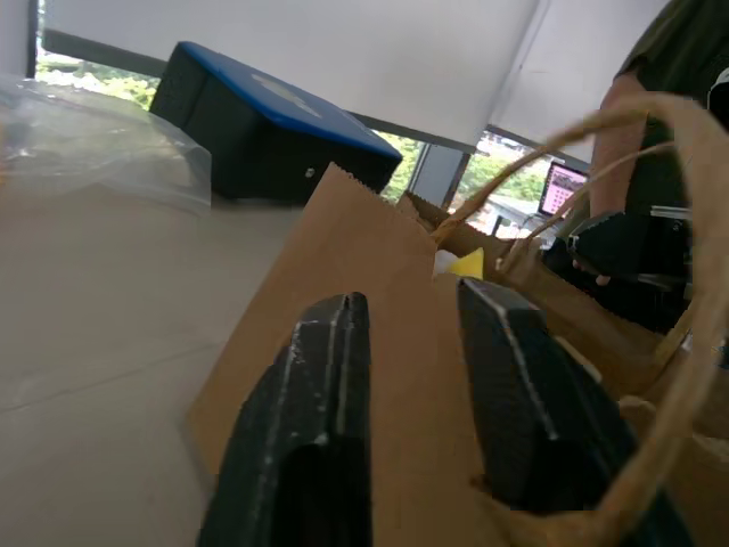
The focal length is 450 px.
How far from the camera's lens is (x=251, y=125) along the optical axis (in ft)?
1.476

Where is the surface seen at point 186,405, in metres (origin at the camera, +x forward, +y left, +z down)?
(0.233, 0.094, 0.069)

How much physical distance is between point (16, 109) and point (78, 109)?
0.044 metres

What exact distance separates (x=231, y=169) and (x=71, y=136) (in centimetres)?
15.0

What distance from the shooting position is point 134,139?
398 mm

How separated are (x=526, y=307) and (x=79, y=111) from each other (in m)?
0.430

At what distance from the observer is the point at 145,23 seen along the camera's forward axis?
64.5cm

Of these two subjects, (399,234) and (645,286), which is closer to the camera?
(399,234)

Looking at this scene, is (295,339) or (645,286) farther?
(645,286)

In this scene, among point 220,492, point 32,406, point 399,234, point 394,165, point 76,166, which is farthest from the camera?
point 394,165

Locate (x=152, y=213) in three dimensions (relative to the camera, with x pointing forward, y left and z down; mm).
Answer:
(410, 197, -56)

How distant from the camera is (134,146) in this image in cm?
39.8

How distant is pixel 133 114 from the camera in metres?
0.410

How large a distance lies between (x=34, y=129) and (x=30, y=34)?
329 millimetres

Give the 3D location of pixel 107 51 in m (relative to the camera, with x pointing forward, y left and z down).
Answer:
(0.631, 0.368, -0.317)

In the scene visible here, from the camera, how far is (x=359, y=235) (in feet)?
0.466

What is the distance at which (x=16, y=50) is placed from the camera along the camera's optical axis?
21.83 inches

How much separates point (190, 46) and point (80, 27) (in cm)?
24.2

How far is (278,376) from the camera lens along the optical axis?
6.6 cm

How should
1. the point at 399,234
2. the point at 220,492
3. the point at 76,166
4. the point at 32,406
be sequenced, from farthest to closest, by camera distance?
the point at 76,166
the point at 32,406
the point at 399,234
the point at 220,492

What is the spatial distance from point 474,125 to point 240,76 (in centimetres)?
105.0

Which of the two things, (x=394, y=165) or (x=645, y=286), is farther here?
(x=394, y=165)

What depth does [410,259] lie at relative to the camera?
0.393 ft
